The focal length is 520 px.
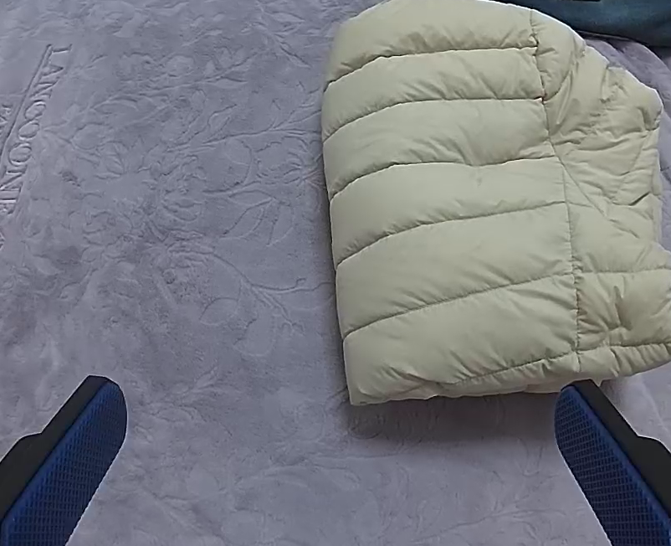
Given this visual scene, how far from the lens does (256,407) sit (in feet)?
1.123

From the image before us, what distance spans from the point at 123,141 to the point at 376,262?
0.260 metres

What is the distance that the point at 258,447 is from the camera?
13.08 inches

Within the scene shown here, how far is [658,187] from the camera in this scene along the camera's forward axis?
0.309 meters

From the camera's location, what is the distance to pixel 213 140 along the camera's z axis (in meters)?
0.415

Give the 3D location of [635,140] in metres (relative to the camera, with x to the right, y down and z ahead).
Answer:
(0.203, -0.086, 0.298)

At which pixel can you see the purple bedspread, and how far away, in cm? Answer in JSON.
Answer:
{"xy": [99, 181], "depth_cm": 39.9}

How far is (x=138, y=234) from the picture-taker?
384 mm

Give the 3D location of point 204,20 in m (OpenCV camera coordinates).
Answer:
(-0.134, -0.254, 0.468)

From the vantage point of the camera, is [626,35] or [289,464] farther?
[626,35]

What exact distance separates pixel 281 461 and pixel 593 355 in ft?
0.680

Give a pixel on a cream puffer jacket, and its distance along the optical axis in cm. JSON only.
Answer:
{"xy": [493, 206], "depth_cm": 28.8}

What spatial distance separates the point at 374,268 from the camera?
298 mm

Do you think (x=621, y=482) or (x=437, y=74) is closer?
(x=621, y=482)

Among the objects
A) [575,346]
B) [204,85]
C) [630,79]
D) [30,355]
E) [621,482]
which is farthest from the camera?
[204,85]

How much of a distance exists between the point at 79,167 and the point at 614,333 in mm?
424

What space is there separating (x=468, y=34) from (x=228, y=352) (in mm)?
278

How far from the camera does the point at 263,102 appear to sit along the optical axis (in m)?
0.431

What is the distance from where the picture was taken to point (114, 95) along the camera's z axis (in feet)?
1.411
